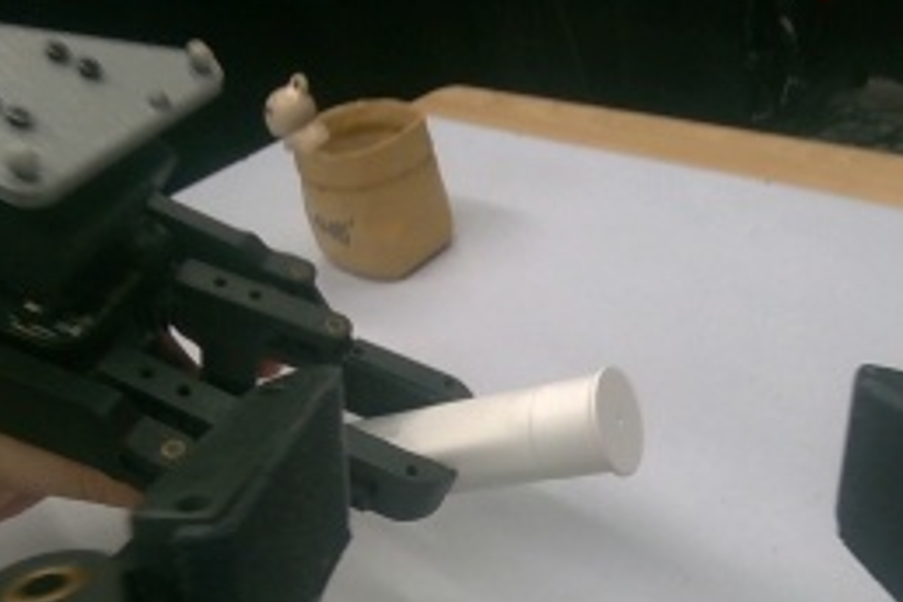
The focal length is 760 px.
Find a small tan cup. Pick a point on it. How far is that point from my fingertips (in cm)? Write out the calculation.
Where the fingertips would meet: pixel (571, 408), depth ≈ 11.2 cm
Small tan cup: pixel (369, 173), depth ≈ 38.8 cm
Ahead = object depth - fingertip depth = 38.8 - 11.2 = 27.6 cm
Right of the fingertips ≈ -8.1 cm
Down from the fingertips ≈ -10.4 cm
Straight-line distance = √(ahead² + right² + down²) = √(27.6² + (-8.1)² + (-10.4)²) = 30.6 cm
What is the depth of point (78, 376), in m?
0.180
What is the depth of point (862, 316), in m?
0.335
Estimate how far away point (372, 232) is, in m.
0.408
